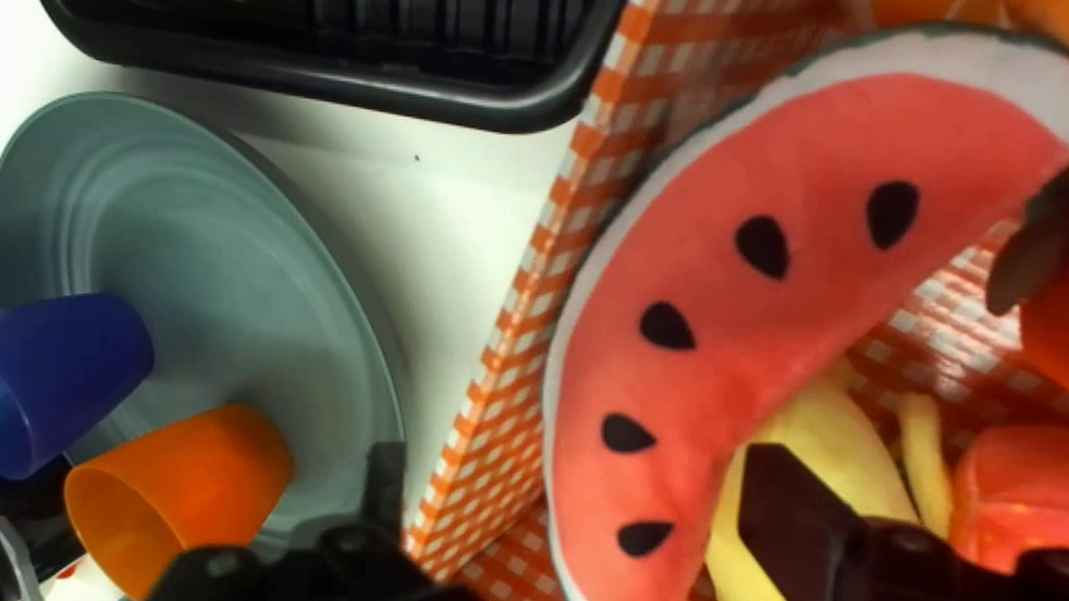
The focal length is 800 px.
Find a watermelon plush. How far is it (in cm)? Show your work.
Location: (832, 191)
Edges: (551, 539), (978, 28)
Apparent span = √((978 - 551)² + (539 - 28)²) = 666 px
Physical span ≈ 11.7 cm
Depth = focal length · physical span / apparent span = 800 · 11.7 / 666 = 14.1 cm
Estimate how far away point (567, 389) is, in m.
0.17
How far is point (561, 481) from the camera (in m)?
0.17
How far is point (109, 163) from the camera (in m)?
0.35
